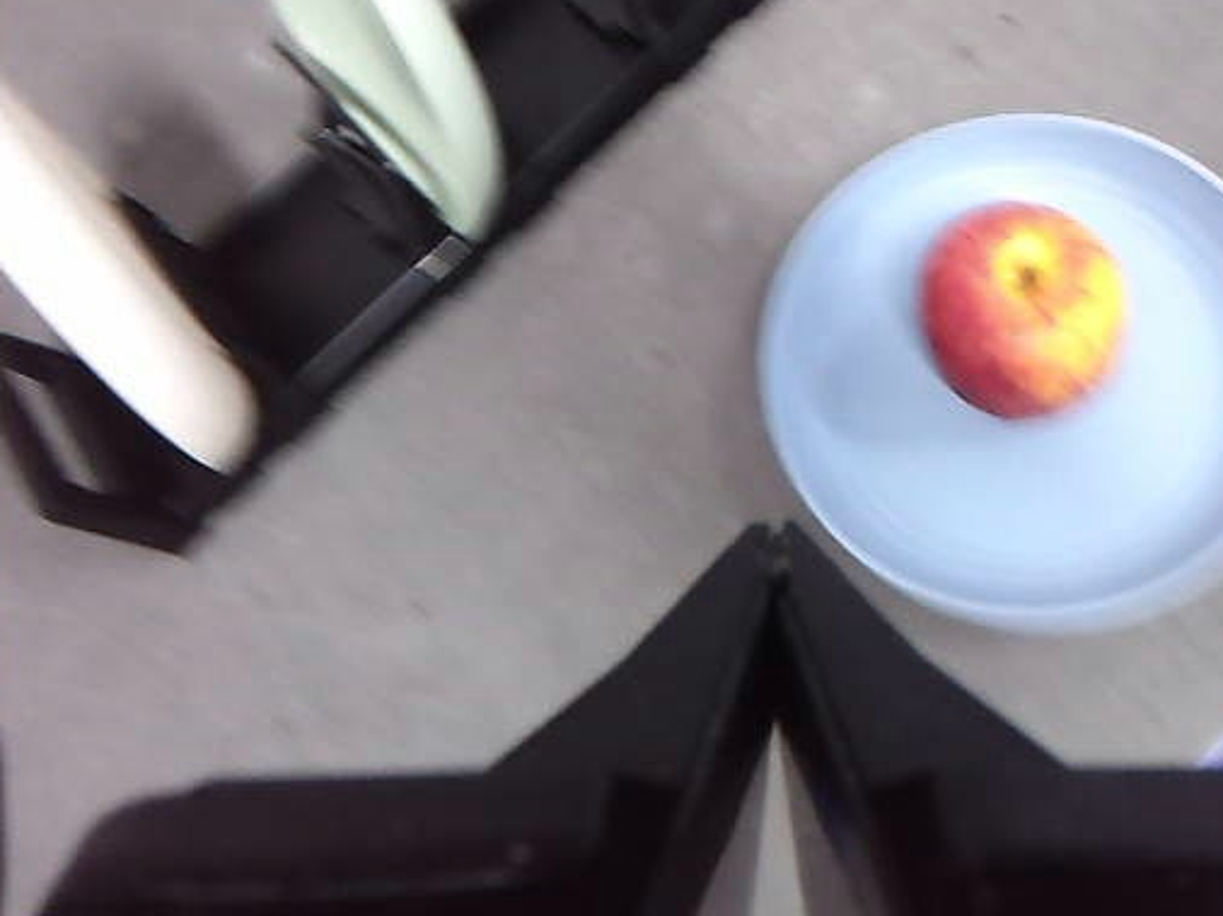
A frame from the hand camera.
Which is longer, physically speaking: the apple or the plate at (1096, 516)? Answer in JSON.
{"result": "plate"}
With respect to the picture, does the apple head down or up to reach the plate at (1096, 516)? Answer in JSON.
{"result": "down"}
